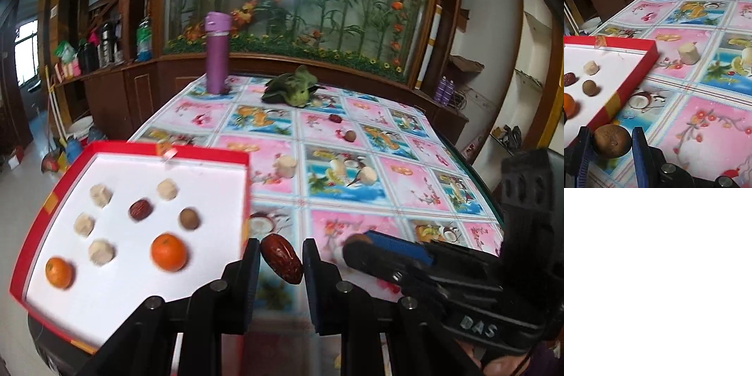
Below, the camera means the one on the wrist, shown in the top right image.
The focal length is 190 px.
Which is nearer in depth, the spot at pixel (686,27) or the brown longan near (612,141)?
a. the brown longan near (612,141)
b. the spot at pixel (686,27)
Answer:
a.
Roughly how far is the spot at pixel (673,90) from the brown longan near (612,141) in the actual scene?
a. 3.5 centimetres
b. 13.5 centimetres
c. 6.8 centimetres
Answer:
b.
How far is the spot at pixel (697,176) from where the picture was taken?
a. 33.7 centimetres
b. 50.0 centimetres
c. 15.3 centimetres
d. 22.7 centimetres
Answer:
c.
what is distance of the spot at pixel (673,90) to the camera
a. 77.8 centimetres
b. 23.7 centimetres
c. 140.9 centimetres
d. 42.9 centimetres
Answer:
b.
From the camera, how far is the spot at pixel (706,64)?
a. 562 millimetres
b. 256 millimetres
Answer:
b.
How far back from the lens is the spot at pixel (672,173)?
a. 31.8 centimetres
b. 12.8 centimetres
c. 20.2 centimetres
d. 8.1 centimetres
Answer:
d.
